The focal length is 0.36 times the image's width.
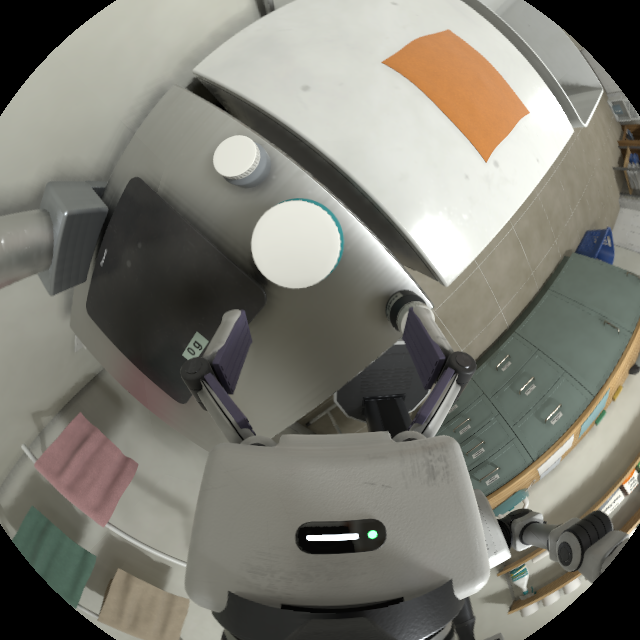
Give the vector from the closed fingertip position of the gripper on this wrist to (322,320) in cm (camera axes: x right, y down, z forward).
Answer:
(-0.1, -0.2, 18.9)

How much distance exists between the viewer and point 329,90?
0.644ft

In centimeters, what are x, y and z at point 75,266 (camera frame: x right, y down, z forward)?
(-40.5, -8.9, 21.4)

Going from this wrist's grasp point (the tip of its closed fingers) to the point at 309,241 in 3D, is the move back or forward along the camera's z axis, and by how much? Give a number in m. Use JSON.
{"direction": "forward", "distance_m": 0.033}

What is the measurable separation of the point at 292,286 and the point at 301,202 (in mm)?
68

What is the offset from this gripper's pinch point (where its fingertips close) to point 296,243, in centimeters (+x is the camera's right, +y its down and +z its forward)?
(-2.3, -6.2, 3.4)

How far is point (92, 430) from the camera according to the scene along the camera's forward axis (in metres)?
0.35

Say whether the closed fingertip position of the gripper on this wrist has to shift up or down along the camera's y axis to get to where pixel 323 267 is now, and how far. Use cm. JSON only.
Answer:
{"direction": "up", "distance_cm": 4.4}

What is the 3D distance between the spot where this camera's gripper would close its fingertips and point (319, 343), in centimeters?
20.6

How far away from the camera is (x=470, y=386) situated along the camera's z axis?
1236 mm

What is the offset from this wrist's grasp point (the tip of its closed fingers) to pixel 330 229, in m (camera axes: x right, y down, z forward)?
(0.003, -0.072, 0.030)

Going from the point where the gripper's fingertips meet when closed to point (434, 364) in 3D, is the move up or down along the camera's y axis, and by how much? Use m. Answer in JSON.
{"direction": "down", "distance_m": 0.018}

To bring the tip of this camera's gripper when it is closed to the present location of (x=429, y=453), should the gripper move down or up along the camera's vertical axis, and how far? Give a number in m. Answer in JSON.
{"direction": "down", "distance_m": 0.032}

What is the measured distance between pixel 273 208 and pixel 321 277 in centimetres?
6.7

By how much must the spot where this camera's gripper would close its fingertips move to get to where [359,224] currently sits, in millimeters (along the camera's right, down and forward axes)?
(46, -125, 138)

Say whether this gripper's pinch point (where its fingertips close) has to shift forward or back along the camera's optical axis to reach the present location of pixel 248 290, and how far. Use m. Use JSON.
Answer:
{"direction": "forward", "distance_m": 0.147}

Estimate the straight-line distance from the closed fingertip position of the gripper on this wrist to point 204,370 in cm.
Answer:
7.5

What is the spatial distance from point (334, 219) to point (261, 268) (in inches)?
3.02

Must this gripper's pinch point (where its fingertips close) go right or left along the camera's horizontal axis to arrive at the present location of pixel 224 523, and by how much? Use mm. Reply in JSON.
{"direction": "left", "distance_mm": 26}

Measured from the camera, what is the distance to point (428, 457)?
0.151ft
